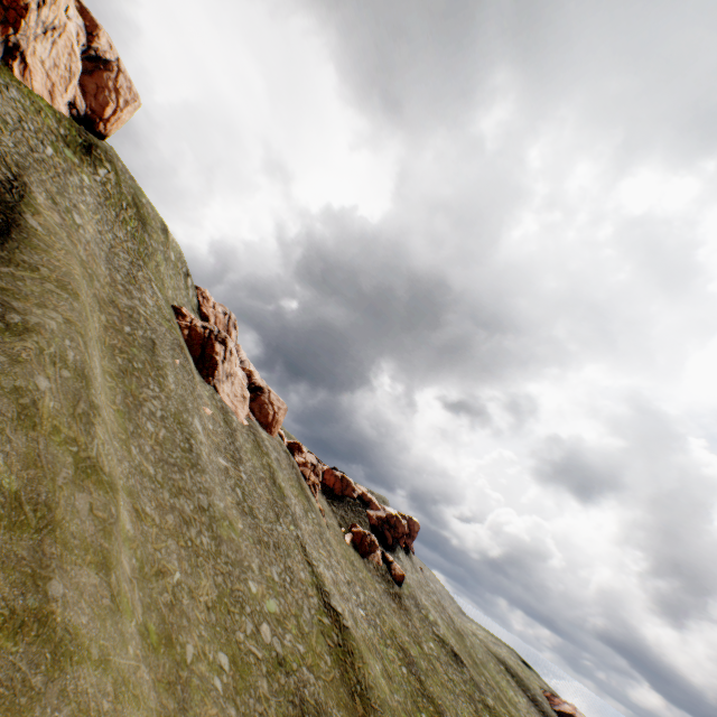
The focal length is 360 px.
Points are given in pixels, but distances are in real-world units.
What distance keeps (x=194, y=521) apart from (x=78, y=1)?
2239 inches

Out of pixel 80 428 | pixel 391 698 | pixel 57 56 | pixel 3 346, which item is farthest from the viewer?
pixel 57 56

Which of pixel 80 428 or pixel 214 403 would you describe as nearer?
pixel 80 428

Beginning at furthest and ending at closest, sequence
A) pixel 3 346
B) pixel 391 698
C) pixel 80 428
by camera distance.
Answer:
pixel 391 698 → pixel 80 428 → pixel 3 346

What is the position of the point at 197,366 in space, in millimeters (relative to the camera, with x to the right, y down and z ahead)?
(-20782, 1086, 46344)

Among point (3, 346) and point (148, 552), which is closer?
point (3, 346)

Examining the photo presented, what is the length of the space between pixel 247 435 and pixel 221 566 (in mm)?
22623

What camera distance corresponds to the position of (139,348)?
105 feet

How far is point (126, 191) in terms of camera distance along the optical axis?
46.8 m

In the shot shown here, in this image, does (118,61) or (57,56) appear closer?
(57,56)

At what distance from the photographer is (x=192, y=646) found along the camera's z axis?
63.6ft

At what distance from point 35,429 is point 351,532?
203ft

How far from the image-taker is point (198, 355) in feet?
154

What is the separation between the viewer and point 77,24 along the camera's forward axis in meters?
39.4

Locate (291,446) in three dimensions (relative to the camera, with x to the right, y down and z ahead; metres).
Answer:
(-12.24, 16.14, 65.81)

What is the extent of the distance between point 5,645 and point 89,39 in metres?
58.3

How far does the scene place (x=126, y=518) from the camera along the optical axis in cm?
1839

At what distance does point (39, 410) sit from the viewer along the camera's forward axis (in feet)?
45.6

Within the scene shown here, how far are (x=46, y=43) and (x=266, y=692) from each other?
198 feet

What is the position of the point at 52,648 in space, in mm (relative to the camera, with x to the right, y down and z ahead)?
(-8827, 8343, 10328)

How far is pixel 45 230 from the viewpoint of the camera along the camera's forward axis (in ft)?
79.8

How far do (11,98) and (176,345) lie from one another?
25.8 metres

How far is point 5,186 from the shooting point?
24.1 meters
